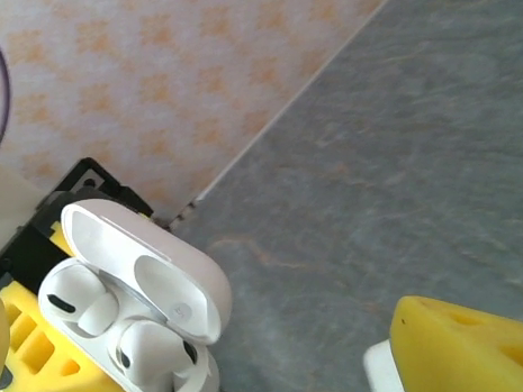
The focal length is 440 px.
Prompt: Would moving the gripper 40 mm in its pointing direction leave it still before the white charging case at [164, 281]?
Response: no

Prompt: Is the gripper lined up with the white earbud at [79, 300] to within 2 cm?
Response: no

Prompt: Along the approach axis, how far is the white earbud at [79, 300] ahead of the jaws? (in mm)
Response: approx. 22 mm

